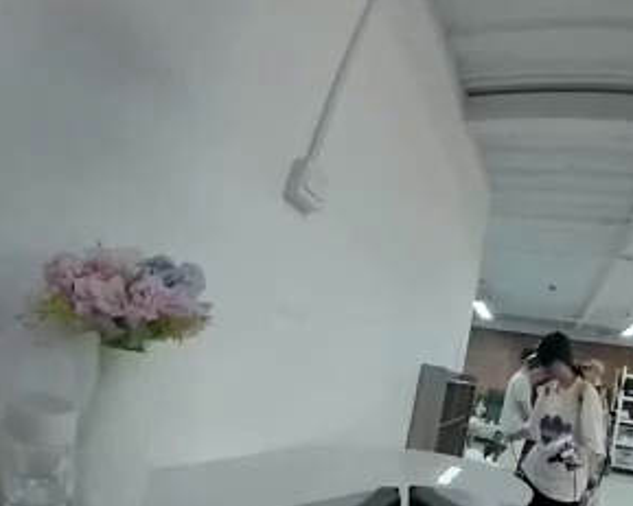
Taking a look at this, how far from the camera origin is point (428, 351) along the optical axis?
57.56 inches

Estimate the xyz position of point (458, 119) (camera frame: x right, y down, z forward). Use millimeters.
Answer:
(729, -757, 1683)

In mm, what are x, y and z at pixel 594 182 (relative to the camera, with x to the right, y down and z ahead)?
(1977, -631, 1924)

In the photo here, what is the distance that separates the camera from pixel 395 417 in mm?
1192

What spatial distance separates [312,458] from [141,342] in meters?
0.497

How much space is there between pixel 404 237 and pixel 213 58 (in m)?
0.845

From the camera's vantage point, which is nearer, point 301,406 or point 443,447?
point 301,406

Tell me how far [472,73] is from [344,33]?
1.162 metres

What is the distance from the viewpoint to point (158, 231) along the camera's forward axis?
511 mm

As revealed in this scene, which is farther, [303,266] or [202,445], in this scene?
[303,266]

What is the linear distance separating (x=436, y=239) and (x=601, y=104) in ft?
3.869

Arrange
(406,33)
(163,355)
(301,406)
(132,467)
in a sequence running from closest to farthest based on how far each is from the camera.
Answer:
(132,467)
(163,355)
(301,406)
(406,33)

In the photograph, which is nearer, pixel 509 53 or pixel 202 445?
pixel 202 445

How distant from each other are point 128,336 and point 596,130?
2077 mm

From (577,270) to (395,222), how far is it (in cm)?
314.2

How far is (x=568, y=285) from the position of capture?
3131 millimetres

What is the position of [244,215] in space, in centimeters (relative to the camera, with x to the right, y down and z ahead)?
(-13.3, -7.0, 63.9)

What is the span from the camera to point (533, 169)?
6.922ft

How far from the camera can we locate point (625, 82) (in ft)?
3.925

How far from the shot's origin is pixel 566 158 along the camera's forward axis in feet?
6.119

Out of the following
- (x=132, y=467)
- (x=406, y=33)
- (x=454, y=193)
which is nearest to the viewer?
(x=132, y=467)

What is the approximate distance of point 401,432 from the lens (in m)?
1.257

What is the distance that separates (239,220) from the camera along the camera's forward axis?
24.93 inches
